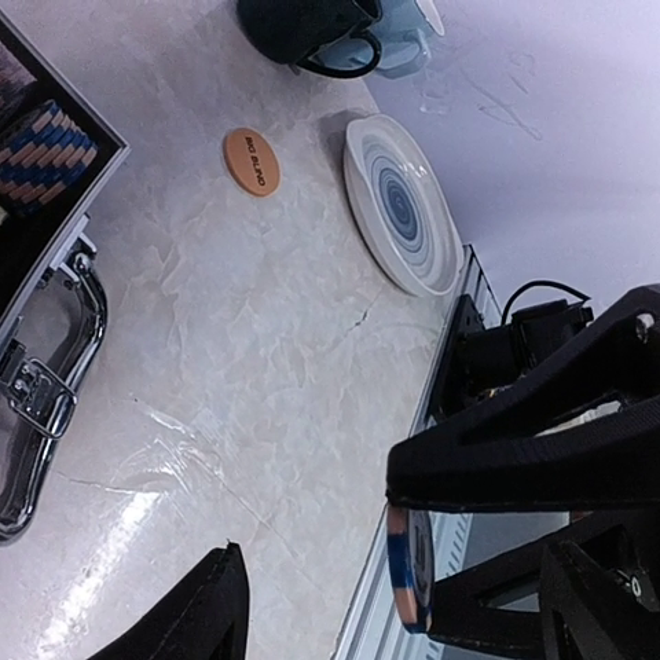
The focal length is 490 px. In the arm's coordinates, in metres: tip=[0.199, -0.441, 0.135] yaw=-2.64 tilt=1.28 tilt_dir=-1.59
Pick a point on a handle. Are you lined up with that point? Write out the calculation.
Handle: pixel (344, 74)
Where the gripper would land if lowered straight down: (392, 570)
Error right in the picture ≈ 0.070 m, ignoring height (the point only appears left of the landing spot because of the viewpoint)
Error up in the picture ≈ 0.359 m
Picture right, in the arm's axes = (cos(yaw), sin(yaw)) = (cos(-2.64), sin(-2.64)) = (-0.877, -0.481)
Picture up, in the arm's axes = (-sin(yaw), cos(yaw)) = (0.481, -0.877)
Move = error right × picture right + error up × picture up = 0.070 × (-0.877, -0.481) + 0.359 × (0.481, -0.877) = (0.111, -0.349) m
Goal = tip + move = (0.199, -0.441) + (0.111, -0.349) = (0.310, -0.790) m
Length of the move = √(0.111² + (-0.349)²) = 0.366 m
Lined up (within 0.02 m)? 0.366 ≥ 0.02, so no
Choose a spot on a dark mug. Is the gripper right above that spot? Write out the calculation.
Dark mug: pixel (289, 30)
Where the gripper would land if lowered straight down: (392, 570)
Error right in the picture ≈ 0.006 m, ignoring height (the point only appears left of the landing spot because of the viewpoint)
Error up in the picture ≈ 0.344 m
Picture right, in the arm's axes = (cos(yaw), sin(yaw)) = (cos(-2.64), sin(-2.64)) = (-0.877, -0.481)
Picture up, in the arm's axes = (-sin(yaw), cos(yaw)) = (0.481, -0.877)
Move = error right × picture right + error up × picture up = 0.006 × (-0.877, -0.481) + 0.344 × (0.481, -0.877) = (0.160, -0.305) m
Goal = tip + move = (0.199, -0.441) + (0.160, -0.305) = (0.359, -0.746) m
Length of the move = √(0.160² + (-0.305)²) = 0.344 m
Lined up (within 0.02 m)? 0.344 ≥ 0.02, so no
